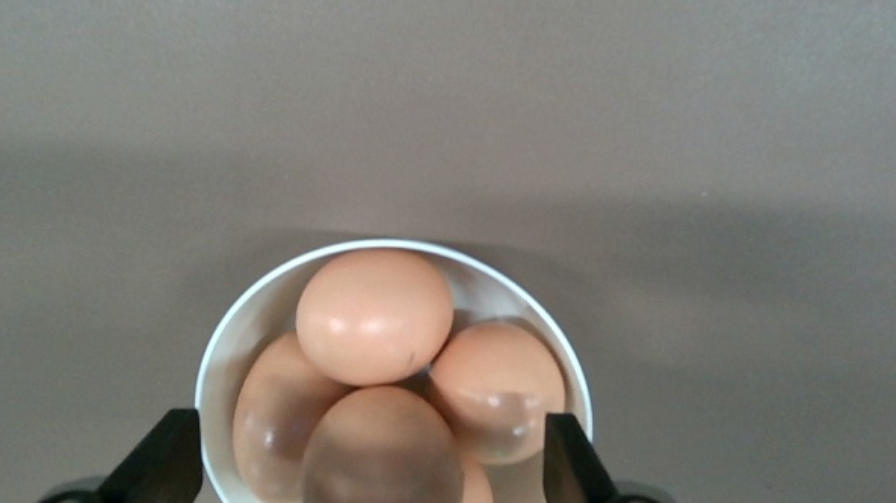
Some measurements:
How far do the arm's fingertips sit from the brown egg at 384,470 in metres?
around 0.019 m
